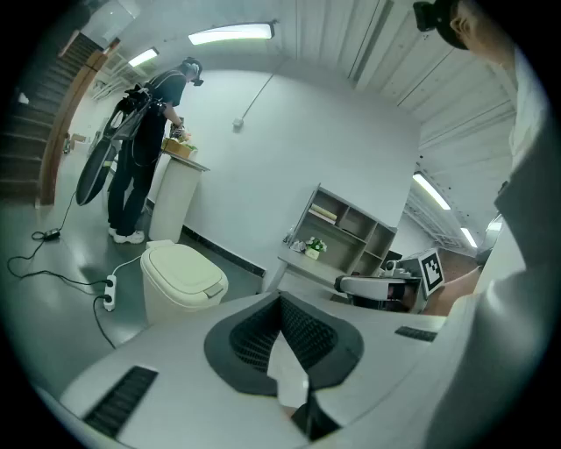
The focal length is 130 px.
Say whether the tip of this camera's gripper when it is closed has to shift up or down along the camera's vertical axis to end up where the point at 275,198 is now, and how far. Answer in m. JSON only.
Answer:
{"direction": "up", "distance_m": 0.305}

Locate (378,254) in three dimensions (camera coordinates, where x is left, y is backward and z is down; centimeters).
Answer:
(-106.2, -124.0, 34.2)

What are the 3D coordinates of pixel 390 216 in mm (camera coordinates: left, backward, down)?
(-1232, -1242, -84)

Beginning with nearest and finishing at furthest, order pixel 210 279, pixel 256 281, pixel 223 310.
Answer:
1. pixel 223 310
2. pixel 210 279
3. pixel 256 281

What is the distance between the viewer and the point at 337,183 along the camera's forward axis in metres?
1.255

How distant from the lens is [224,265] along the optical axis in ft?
4.170

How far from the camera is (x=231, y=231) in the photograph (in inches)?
53.84

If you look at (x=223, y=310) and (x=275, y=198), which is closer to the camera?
(x=223, y=310)

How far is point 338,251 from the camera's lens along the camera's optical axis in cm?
125.6

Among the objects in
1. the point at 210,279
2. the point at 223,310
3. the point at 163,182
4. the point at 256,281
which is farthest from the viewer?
the point at 256,281

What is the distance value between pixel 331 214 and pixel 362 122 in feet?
3.925

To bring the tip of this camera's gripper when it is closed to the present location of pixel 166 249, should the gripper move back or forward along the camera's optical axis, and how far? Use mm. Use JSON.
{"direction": "forward", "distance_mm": 291}

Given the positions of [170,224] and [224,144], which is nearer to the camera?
[170,224]

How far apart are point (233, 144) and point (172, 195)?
83.8 cm

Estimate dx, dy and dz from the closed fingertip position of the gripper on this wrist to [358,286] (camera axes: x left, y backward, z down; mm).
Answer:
(-106, -57, 38)

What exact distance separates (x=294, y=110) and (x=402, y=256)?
88.62 inches

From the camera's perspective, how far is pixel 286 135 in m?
1.238

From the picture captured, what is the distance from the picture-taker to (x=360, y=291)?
0.537 feet

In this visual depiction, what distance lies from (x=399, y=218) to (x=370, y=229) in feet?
1.521

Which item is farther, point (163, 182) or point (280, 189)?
point (280, 189)

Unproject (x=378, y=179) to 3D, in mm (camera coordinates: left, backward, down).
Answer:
(-1062, -1219, -486)

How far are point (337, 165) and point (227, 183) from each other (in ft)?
3.823

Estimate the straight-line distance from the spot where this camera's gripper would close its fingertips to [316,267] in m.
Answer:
1.006

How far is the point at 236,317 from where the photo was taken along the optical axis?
62 mm

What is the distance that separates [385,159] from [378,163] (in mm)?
127

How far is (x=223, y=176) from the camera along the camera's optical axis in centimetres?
132.2

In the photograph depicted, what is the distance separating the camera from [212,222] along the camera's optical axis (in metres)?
1.375
